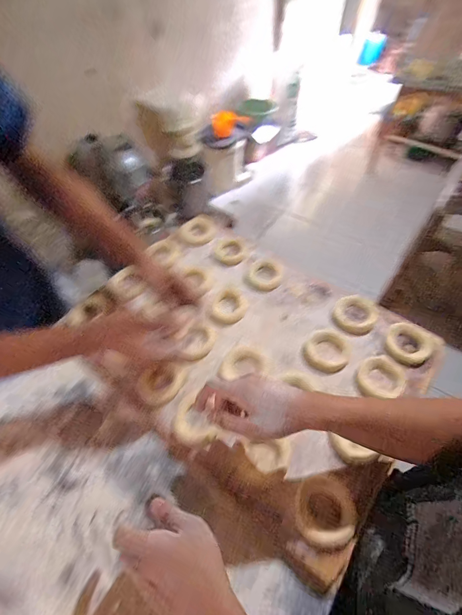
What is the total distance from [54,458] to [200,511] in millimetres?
245

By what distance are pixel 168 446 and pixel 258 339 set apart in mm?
236

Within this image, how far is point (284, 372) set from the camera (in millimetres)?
525

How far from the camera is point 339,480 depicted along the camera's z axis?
1.387ft

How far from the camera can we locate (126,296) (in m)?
0.615

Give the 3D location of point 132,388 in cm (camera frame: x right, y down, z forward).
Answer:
(-16.6, 13.8, 51.3)

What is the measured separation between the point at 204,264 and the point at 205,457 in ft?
1.277

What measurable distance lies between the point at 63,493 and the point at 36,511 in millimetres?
39

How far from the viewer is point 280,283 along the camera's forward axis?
0.633 meters

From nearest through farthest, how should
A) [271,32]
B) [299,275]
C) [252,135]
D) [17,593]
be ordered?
[17,593] < [299,275] < [271,32] < [252,135]

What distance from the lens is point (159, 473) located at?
18.08 inches

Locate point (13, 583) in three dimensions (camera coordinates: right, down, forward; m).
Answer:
(-0.277, 0.353, 0.386)

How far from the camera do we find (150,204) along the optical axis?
170.2cm

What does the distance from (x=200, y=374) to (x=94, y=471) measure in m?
0.215

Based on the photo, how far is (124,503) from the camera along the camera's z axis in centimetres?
44.0

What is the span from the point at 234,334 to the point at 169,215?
161.7 centimetres

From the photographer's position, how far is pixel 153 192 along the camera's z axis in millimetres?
1769

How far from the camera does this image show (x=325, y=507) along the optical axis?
400 mm

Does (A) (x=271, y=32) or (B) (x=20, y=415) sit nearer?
(B) (x=20, y=415)

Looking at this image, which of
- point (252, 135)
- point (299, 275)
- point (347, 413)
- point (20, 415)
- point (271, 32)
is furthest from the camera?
point (252, 135)

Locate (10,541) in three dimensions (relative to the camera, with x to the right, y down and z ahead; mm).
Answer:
(-302, 320, 413)

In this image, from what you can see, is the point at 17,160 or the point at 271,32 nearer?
the point at 17,160

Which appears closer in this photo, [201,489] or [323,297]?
[201,489]
